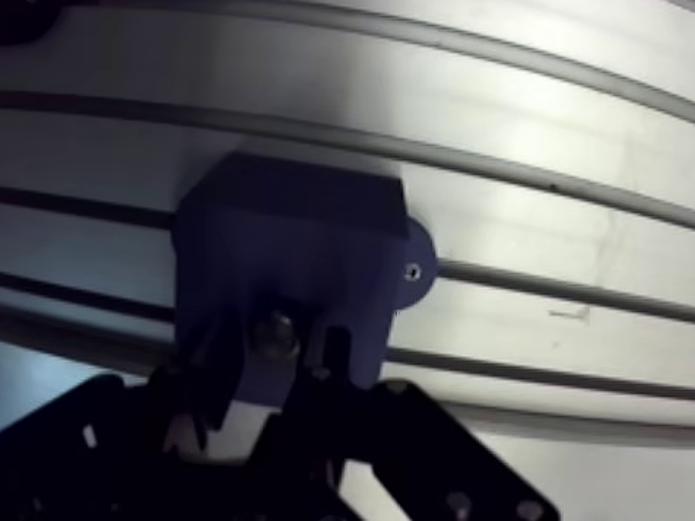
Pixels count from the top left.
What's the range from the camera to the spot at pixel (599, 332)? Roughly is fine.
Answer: 26 cm
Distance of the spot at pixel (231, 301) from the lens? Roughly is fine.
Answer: 18 cm
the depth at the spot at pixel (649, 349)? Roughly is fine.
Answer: 26 cm
